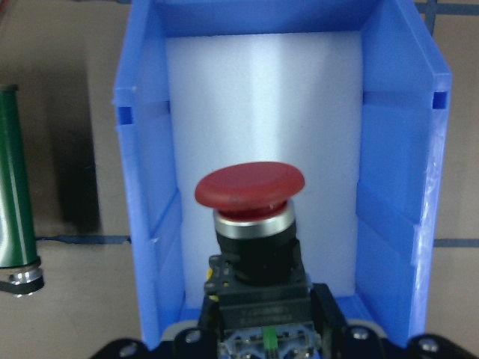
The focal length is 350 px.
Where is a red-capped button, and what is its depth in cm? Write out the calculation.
Pixel: (253, 190)
Edges: (195, 194), (303, 186)
Span in pixels = √((303 − 195)² + (194 − 186)²) = 108 px
True span ≈ 4.3 cm
Depth = focal length × true span ÷ span in pixels = 350 × 4.3 ÷ 108 = 13.9 cm
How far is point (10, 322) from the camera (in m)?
0.389
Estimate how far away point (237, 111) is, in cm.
32.4
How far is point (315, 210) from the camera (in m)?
0.347
